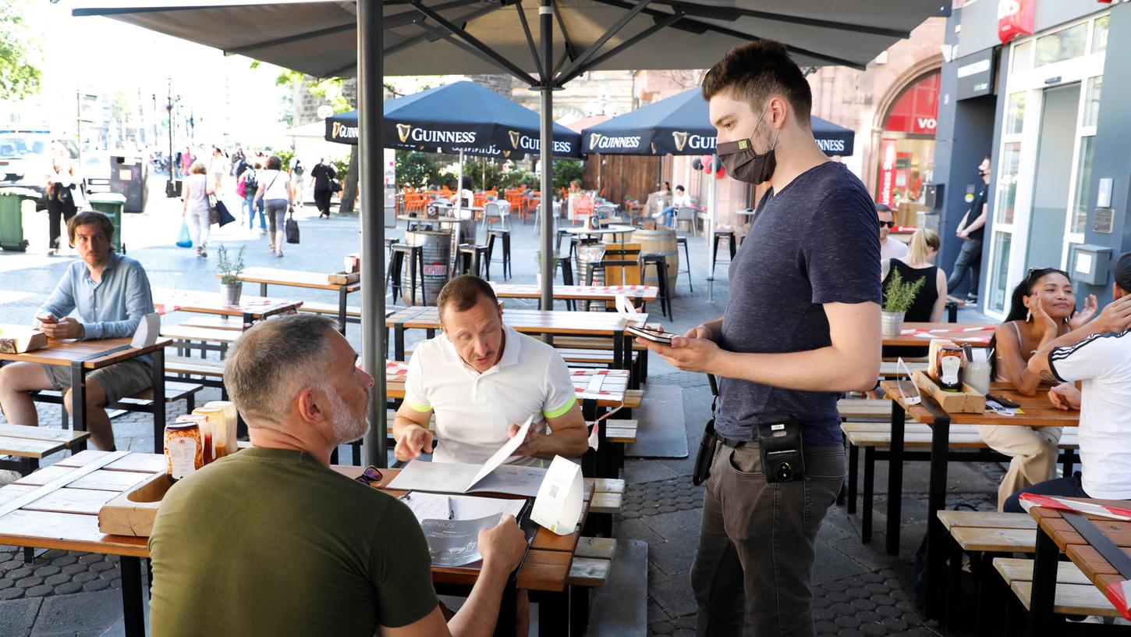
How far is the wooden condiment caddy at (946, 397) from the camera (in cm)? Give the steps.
Endpoints: (912, 380), (985, 405)
Real span: about 32.5 cm
Apparent span = sqrt((985 - 912)^2 + (405 - 380)^2) = 77 px
Focal length: about 910 px
Distance from the camera = focal length * real span / apparent span = 910 * 32.5 / 77 = 384.1 cm
